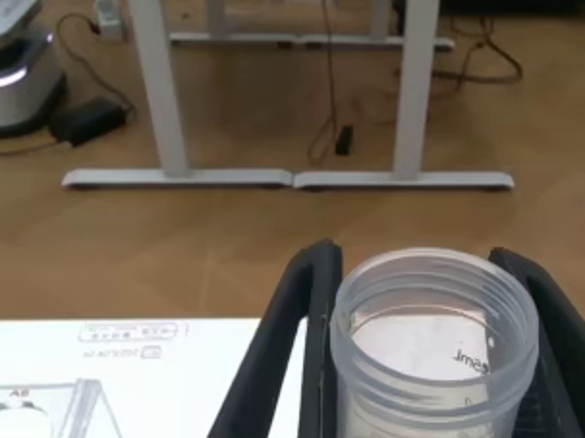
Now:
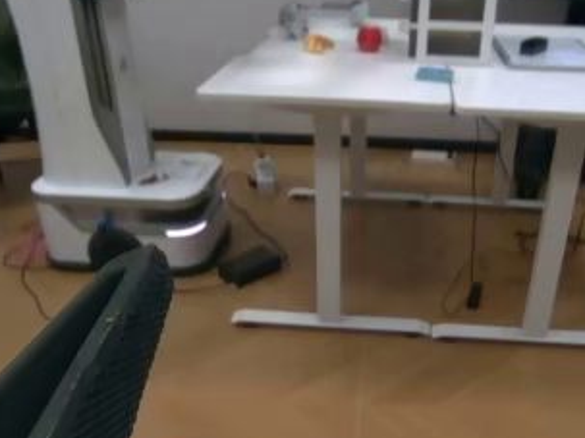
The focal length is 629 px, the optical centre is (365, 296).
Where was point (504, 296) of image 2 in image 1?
[377, 139]
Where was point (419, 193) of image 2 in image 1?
[290, 34]
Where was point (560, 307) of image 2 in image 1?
[434, 148]
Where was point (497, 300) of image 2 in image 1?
[369, 144]
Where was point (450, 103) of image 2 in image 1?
out of view
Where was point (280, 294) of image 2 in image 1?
[123, 151]
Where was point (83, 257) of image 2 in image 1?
out of view
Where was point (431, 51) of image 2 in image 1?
out of view
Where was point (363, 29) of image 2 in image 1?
out of view
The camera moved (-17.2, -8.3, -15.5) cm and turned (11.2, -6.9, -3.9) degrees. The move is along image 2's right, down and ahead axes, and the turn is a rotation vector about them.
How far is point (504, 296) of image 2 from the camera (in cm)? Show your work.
Match in image 1: (377, 139)
Lens distortion: small
With the camera's turn undone = (377, 139) rotated by (-11.2, 6.9, 3.9) degrees = (458, 268)
Disparity in x = 458 − 504 = -46 px
Pixels from centre = 458 − 365 = 93 px
Depth = (focal length × move right − pixels from centre × move ahead) / disparity = (629 × (-17.2) − 93 × (-15.5)) / (-46) = (-10818.8 − (-1441.5)) / (-46) = -9377.3 / (-46) = 203.9 cm
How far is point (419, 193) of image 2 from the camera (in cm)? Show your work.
Match in image 1: (290, 34)
Lens distortion: small
With the camera's turn undone = (290, 34) rotated by (-11.2, 6.9, 3.9) degrees = (381, 168)
Disparity in x = 381 − 419 = -38 px
Pixels from centre = 381 − 365 = 16 px
Depth = (focal length × move right − pixels from centre × move ahead) / disparity = (629 × (-17.2) − 16 × (-15.5)) / (-38) = (-10818.8 − (-248)) / (-38) = -10570.8 / (-38) = 278.2 cm
